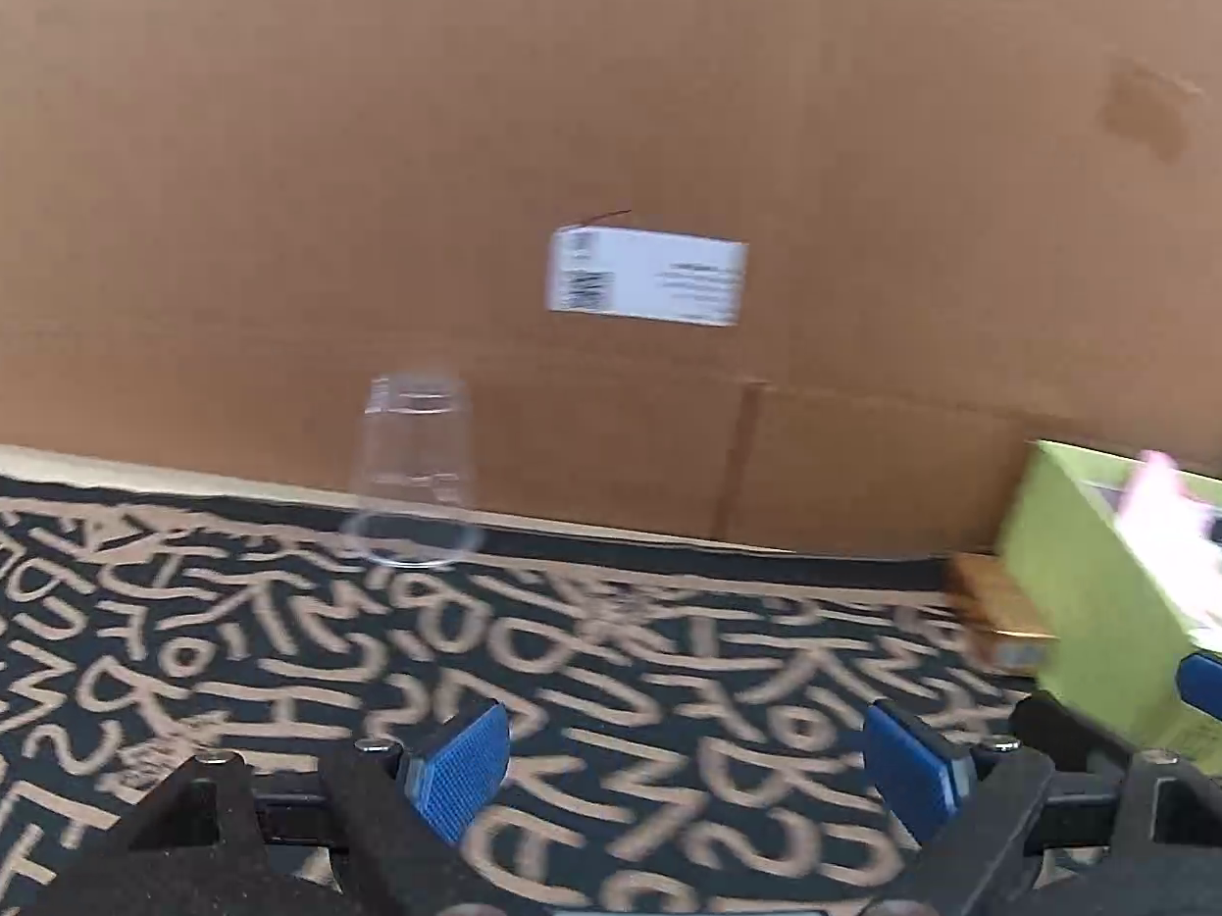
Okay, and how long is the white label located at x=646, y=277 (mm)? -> That's around 86 mm.
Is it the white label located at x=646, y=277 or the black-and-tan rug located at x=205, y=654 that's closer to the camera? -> The black-and-tan rug is the nearer one.
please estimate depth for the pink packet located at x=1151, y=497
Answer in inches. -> 13.0 in, roughly.
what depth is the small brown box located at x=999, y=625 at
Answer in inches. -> The depth is 12.5 in.
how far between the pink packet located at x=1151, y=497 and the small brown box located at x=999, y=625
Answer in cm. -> About 11.8 cm.
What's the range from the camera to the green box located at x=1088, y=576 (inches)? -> 11.7 in from the camera.
